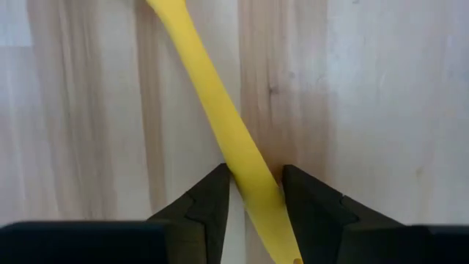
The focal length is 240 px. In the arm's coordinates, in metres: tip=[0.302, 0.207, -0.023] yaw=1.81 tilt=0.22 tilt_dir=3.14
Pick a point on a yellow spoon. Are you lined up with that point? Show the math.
Yellow spoon: pixel (264, 202)
Going straight down, the gripper lands at: (258, 173)
Gap right in the image: about 0.001 m
Gap up in the image: about -0.006 m
Image right, in the arm's axes = (cos(yaw), sin(yaw)) = (cos(1.81), sin(1.81)) = (-0.237, 0.972)
Image up, in the arm's axes = (-sin(yaw), cos(yaw)) = (-0.972, -0.237)
Move = gap right * image right + gap up * image up = 0.001 * (-0.237, 0.972) + (-0.006) * (-0.972, -0.237) = (0.006, 0.002) m
Target = tip + move = (0.302, 0.207) + (0.006, 0.002) = (0.308, 0.209) m
Length of the move = sqrt(0.006^2 + 0.002^2) = 0.006 m
Lined up (within 0.02 m)? 0.006 < 0.02, so yes
